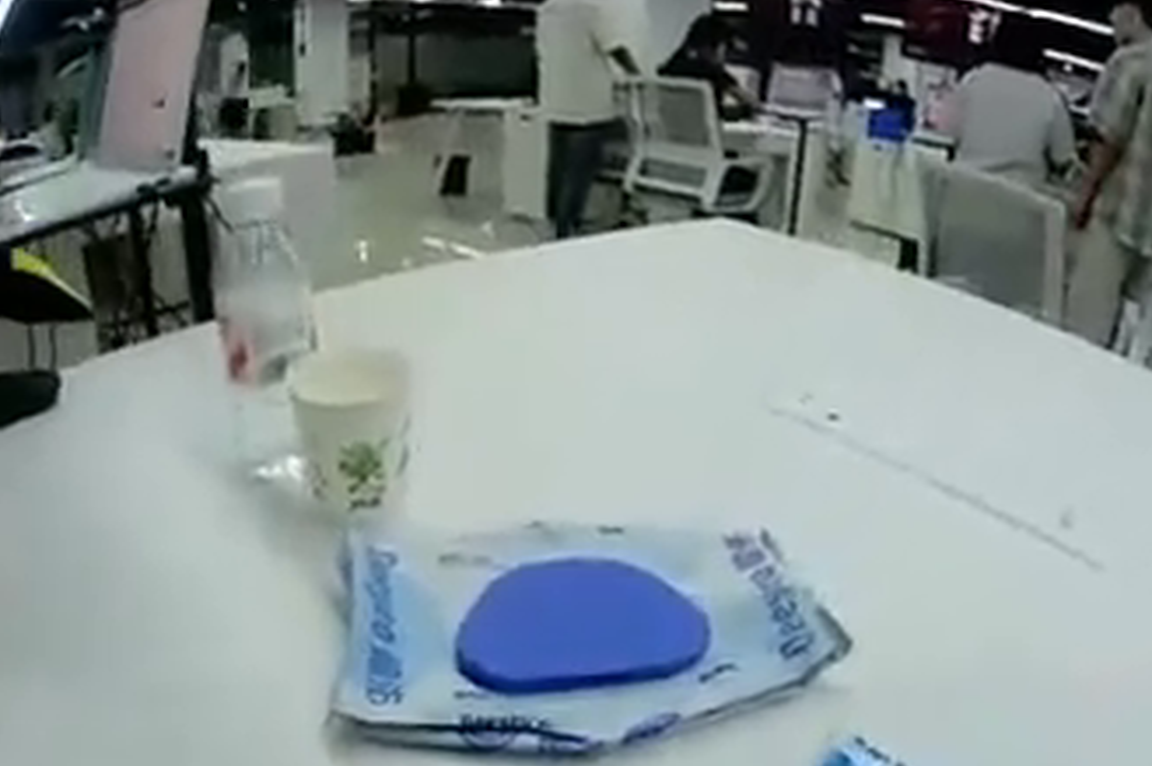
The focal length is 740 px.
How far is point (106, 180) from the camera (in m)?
0.708
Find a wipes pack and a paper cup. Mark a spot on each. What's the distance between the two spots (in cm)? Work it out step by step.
Wipes pack: pixel (414, 585), depth ≈ 34.0 cm
Paper cup: pixel (355, 393), depth ≈ 36.7 cm
Gap in the image plane ≈ 10.0 cm
Depth gap = 36.7 - 34.0 = 2.7 cm
Total distance = √(gap in the image plane² + depth gap²) = √(10.0² + 2.7²) = 10.4 cm
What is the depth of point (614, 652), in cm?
31.2
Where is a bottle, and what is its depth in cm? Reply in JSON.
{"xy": [260, 281], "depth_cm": 38.0}
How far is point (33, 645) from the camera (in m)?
0.300
